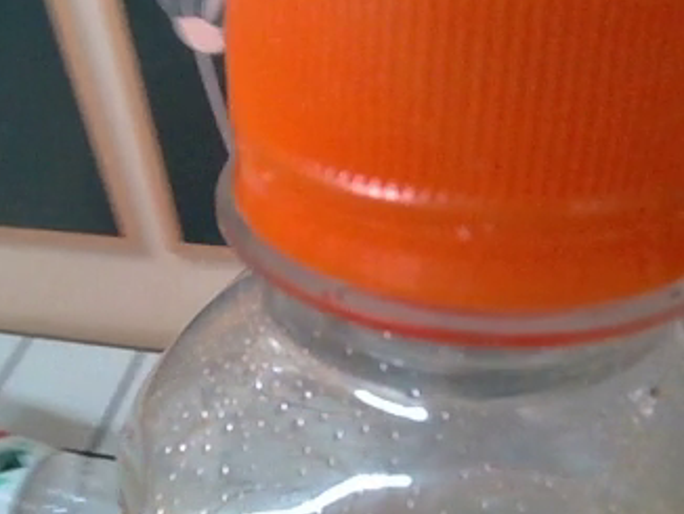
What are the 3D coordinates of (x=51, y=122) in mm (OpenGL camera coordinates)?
(-187, 87, -545)

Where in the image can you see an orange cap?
(496, 99)

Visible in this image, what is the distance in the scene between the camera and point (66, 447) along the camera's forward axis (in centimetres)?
61.1

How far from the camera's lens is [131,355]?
672mm

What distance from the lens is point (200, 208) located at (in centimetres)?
57.1

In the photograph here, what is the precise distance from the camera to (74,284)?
2.132ft

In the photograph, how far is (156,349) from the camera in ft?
2.244

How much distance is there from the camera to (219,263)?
0.601 m

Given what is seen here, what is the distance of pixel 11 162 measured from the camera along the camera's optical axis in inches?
22.73

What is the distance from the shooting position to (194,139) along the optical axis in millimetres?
530

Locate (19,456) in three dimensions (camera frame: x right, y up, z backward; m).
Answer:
(-0.203, -0.126, -0.534)
